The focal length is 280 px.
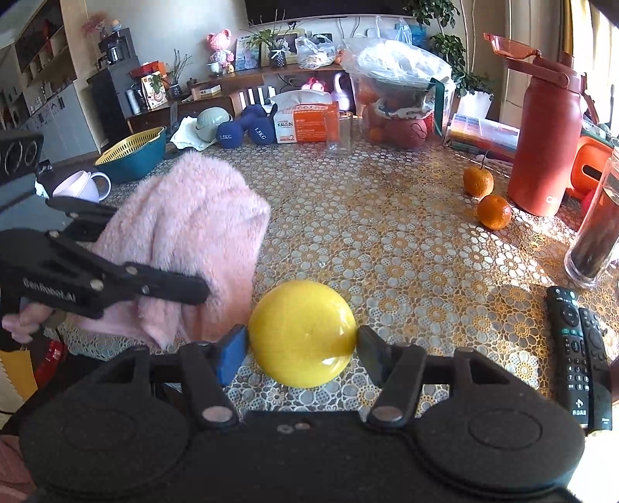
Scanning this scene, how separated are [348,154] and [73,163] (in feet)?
12.284

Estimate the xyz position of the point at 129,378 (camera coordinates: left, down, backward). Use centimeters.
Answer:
(5.5, 3.7, -7.5)

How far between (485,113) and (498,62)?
0.364 metres

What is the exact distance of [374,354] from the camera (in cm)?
10.7

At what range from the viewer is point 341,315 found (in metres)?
0.136

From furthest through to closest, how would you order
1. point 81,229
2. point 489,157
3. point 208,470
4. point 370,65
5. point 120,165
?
point 120,165 > point 489,157 > point 370,65 > point 81,229 > point 208,470

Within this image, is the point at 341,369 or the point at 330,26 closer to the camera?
the point at 341,369

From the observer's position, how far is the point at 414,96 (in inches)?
16.92

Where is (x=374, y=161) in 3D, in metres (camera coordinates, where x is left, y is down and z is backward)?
(-0.125, -0.181, -0.476)

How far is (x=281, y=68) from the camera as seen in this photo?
5.180 ft

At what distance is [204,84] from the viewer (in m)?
1.725

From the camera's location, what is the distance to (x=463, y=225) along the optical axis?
1.104 feet

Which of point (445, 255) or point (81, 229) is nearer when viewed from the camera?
point (81, 229)

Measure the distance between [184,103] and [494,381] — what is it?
7.588 feet

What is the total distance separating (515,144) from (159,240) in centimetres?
60.5

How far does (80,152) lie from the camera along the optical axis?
247.0 centimetres

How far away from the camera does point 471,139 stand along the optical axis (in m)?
0.465

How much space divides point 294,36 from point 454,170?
1.756 meters

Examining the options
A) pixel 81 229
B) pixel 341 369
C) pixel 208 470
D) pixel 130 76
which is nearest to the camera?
pixel 208 470

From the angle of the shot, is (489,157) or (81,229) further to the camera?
(489,157)

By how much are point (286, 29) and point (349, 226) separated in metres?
1.929

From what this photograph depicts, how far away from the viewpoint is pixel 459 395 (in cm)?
5.7

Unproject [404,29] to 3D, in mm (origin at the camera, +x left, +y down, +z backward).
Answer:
(-579, -1341, -1164)
